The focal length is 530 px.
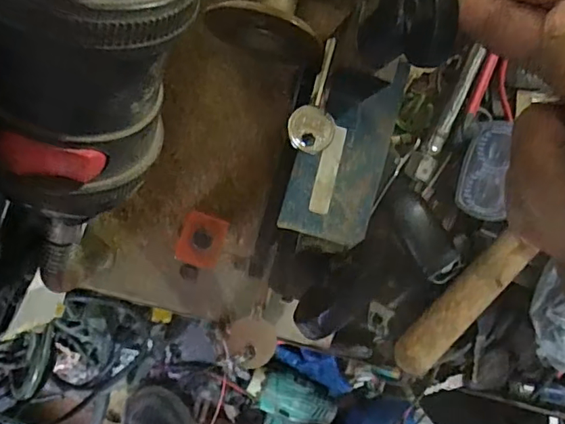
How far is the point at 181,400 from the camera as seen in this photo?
0.862 meters

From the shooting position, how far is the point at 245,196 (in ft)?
0.999

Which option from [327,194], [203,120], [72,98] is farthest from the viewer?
[203,120]

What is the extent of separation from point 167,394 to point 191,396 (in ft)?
0.131

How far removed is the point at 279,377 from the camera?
81.4cm

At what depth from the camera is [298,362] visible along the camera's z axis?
843 mm

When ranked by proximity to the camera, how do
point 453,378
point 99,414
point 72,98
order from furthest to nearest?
point 99,414
point 453,378
point 72,98

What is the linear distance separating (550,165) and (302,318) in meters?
0.191

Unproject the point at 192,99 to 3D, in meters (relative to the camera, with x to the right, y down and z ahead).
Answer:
(-0.051, -0.063, 0.297)

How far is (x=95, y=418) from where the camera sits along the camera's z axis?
79.1cm

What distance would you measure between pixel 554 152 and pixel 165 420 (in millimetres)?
784

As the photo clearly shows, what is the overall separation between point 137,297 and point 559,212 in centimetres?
23.0

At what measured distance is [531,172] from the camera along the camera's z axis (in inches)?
6.51

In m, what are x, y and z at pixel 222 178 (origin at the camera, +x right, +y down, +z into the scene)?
(-0.034, -0.019, 0.304)

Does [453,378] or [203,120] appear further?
[453,378]

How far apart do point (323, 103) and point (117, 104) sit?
0.167 meters

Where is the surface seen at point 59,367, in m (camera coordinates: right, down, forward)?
(-0.345, 0.240, 0.824)

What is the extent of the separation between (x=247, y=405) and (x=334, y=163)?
0.690 metres

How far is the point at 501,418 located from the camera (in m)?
0.441

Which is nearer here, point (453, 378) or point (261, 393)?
point (453, 378)

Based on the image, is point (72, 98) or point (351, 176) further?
point (351, 176)

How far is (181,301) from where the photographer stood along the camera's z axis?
313 mm

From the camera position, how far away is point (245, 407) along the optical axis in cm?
86.8
